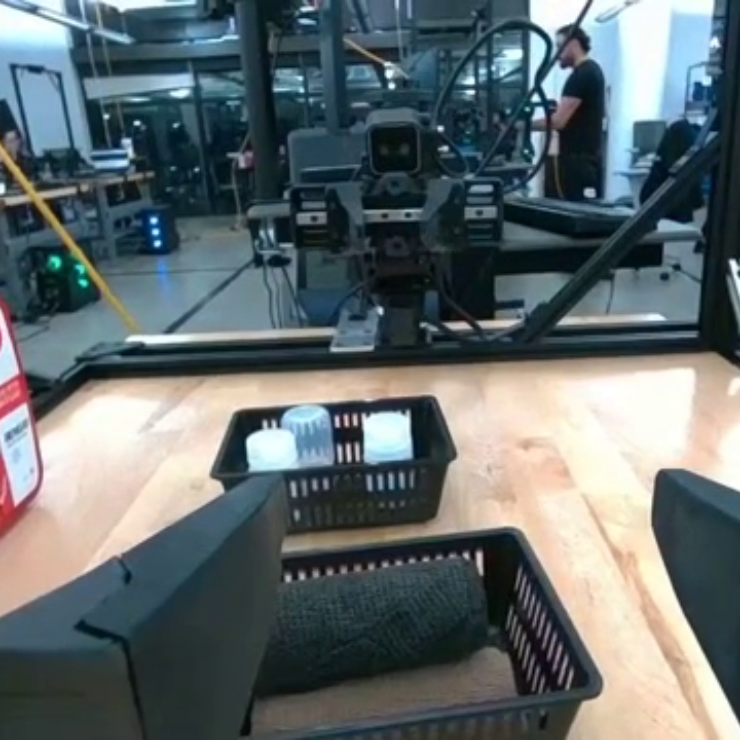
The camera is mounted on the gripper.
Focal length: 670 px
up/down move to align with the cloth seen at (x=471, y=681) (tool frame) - down 0.18 meters
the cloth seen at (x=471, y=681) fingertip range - 0.24 meters
